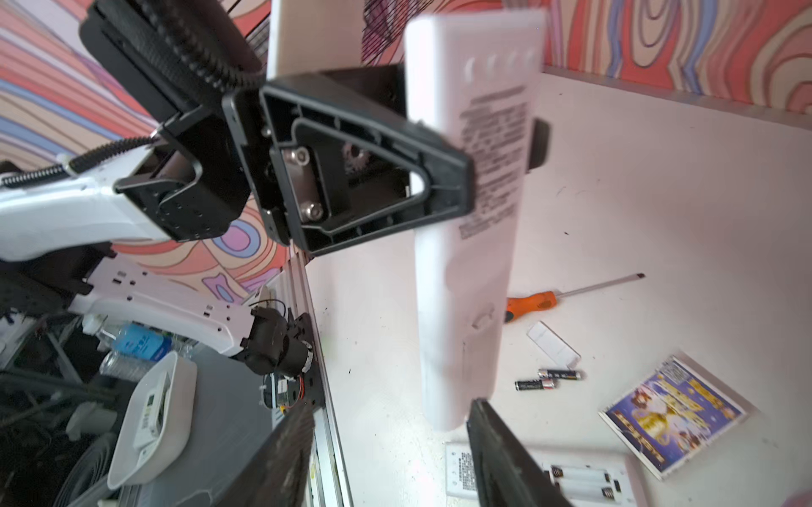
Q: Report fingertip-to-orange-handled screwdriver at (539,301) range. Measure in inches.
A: Something like 13.2 in.
